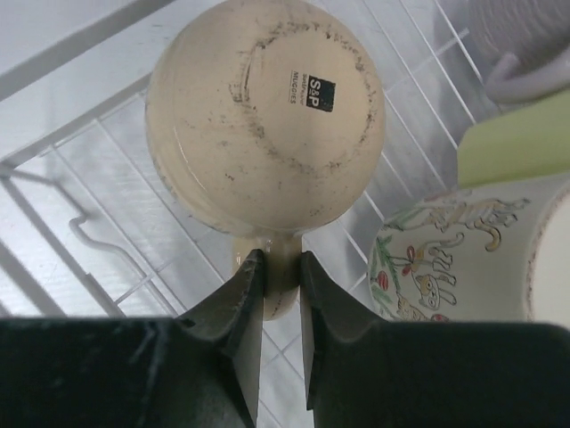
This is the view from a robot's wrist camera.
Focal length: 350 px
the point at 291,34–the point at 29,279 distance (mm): 210
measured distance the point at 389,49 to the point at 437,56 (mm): 47
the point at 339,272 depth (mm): 265
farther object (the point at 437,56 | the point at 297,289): point at 437,56
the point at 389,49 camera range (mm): 286
